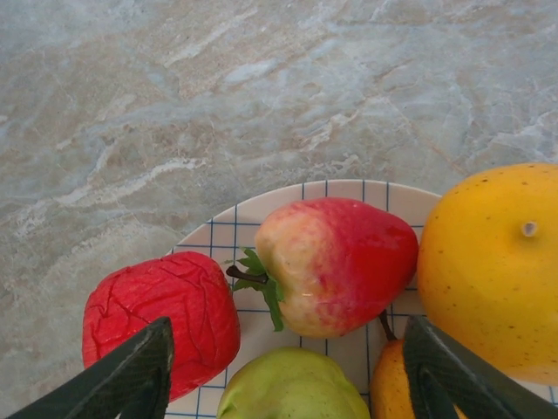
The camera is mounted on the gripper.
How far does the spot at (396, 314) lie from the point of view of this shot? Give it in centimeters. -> Approximately 16.5 centimeters
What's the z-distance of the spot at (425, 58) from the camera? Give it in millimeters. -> Approximately 219 millimeters
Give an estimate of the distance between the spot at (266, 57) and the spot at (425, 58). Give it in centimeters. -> Approximately 10.4 centimeters
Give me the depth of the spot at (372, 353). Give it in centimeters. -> Approximately 16.1 centimeters
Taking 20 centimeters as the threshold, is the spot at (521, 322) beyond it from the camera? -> No
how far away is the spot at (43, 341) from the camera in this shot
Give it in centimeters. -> Approximately 18.0 centimeters
